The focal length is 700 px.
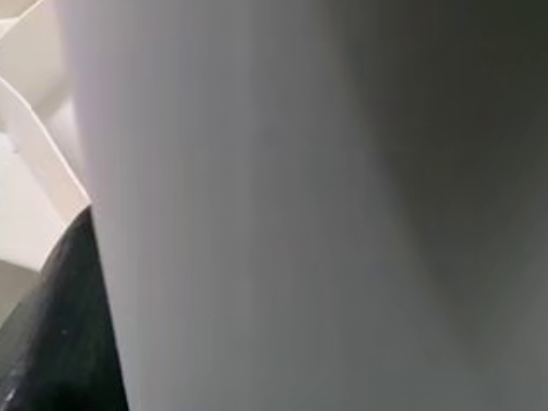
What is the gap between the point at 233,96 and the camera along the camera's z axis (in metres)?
0.048

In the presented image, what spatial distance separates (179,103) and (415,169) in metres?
0.017

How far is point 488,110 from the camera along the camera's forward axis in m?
0.048

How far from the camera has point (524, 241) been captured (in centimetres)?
5.4

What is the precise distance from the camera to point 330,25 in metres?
0.044

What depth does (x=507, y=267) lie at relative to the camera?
56 millimetres

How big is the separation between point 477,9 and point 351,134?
12mm

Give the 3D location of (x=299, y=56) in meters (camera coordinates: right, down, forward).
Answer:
(0.002, -0.010, 0.045)

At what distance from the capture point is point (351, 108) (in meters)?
0.047

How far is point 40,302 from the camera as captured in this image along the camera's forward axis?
0.066 m

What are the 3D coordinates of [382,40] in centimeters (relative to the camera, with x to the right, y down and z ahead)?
(0.7, -1.1, 4.5)

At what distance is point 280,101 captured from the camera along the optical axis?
0.047m

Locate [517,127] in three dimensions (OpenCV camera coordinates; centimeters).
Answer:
(1.7, -0.5, 4.9)

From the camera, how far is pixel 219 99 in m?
0.048

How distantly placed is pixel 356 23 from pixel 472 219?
0.059 ft

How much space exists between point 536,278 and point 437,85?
0.020 meters
